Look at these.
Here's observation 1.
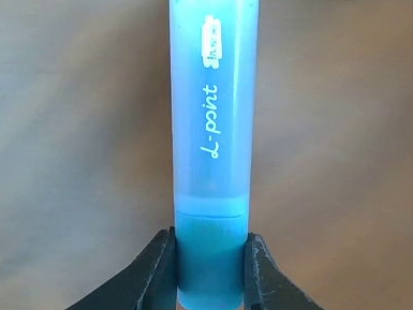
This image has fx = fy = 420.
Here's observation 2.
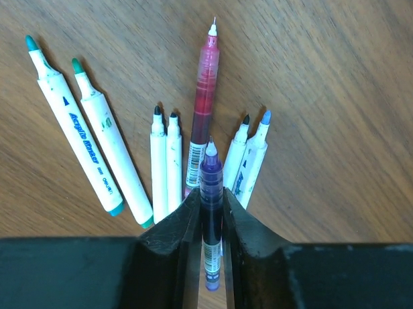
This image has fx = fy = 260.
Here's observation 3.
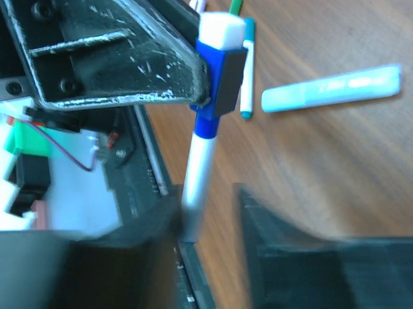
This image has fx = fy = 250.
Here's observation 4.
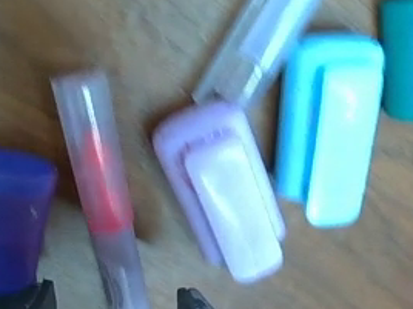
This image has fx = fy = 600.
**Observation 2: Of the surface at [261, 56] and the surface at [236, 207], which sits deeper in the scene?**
the surface at [261, 56]

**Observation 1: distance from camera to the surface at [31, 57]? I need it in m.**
Estimated at 0.156 m.

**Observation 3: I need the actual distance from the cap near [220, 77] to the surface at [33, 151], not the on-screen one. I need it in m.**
The distance is about 0.818 m.

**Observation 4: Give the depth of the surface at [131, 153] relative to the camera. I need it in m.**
It's roughly 0.153 m from the lens.

